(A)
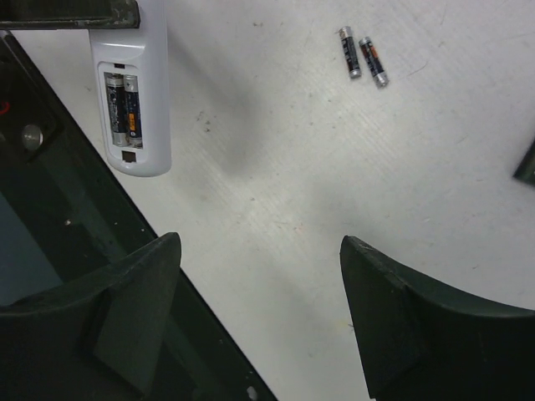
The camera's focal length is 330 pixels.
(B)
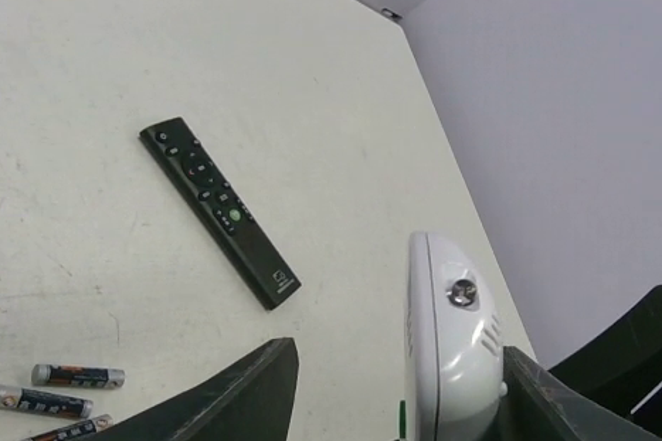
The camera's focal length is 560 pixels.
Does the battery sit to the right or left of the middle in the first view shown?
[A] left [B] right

[B] right

